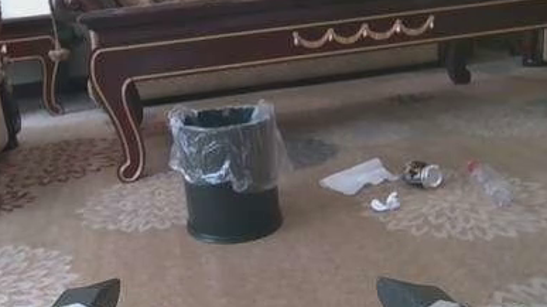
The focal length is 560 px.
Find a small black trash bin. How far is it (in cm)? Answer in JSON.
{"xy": [226, 150], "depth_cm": 117.5}
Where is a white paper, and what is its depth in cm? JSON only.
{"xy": [349, 181], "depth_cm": 149.4}
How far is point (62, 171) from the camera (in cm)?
191.8
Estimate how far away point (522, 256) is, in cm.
104.3
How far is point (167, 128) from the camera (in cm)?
234.7
